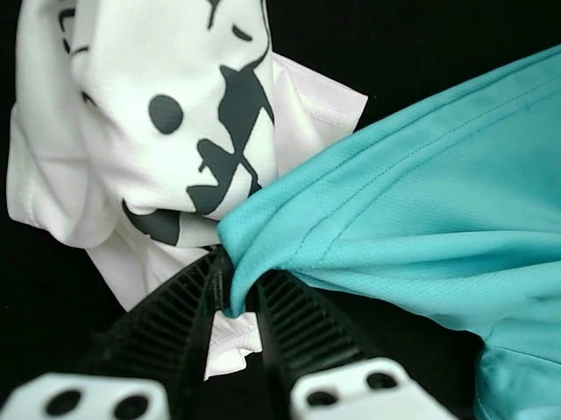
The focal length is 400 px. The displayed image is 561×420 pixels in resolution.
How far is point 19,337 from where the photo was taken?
21.6cm

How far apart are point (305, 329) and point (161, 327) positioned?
34mm

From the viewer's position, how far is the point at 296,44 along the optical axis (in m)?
0.171

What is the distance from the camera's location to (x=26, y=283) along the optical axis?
0.208m

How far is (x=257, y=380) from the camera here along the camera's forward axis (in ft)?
0.694

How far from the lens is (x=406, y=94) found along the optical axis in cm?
17.5

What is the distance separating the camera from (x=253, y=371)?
20.9cm

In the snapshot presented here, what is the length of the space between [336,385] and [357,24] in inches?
5.77

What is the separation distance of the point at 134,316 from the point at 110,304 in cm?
13.0

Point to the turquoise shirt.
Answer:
(413, 219)

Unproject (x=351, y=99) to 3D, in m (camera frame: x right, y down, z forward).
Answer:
(0.035, -0.046, 0.175)

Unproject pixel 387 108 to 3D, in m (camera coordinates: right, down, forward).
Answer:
(0.052, -0.043, 0.176)

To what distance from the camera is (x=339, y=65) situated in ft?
0.568

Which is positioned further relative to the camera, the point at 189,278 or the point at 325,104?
the point at 325,104

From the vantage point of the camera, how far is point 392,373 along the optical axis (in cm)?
7.8

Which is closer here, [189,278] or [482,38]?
[189,278]

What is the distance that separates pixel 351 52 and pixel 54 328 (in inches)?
8.02
